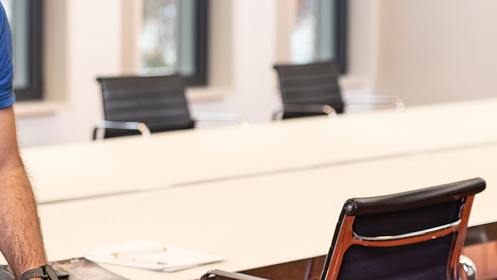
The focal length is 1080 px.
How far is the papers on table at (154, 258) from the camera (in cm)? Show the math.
Edges: (83, 251), (223, 259)
Actual size: about 30.0 cm
Size in pixels = sqrt((223 - 83)^2 + (259 - 251)^2) = 140 px
Distance = focal length * actual size / size in pixels = 1080 * 30.0 / 140 = 231.4 cm
